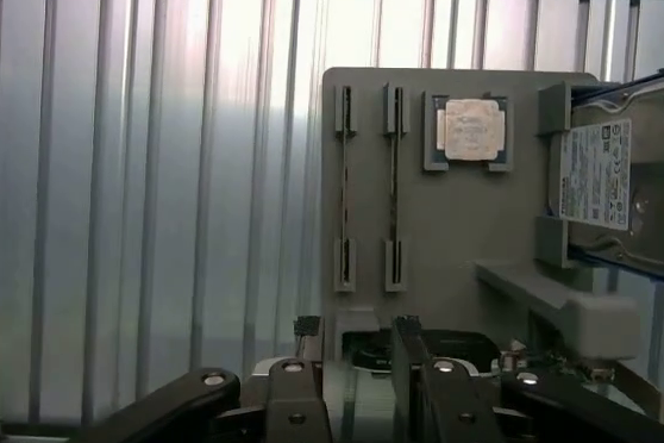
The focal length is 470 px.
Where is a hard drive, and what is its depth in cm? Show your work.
Pixel: (633, 163)
Edges: (631, 270), (633, 84)
Apparent size = √((633 − 631)² + (270 − 84)²) = 186 px
Physical size ≈ 10.1 cm
Depth = focal length × physical size ÷ apparent size = 470 × 10.1 ÷ 186 = 25.5 cm
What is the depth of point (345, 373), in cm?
35.2
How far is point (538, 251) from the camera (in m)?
0.341
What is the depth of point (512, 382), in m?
0.100
